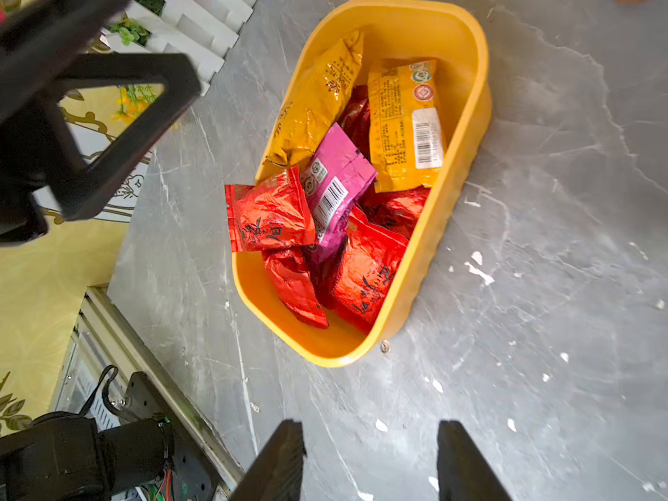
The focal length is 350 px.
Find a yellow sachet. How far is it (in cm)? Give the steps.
Location: (406, 131)
Edge pixels: (399, 67), (411, 188)
Size in pixels = √((411 - 399)² + (188 - 67)²) = 122 px
Actual size ≈ 9.1 cm
Depth = focal length × actual size / size in pixels = 350 × 9.1 / 122 = 26.1 cm
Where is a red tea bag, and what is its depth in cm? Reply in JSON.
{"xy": [271, 220], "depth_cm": 26.1}
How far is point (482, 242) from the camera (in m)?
0.26
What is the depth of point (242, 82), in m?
0.45
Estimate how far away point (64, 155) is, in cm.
14.5
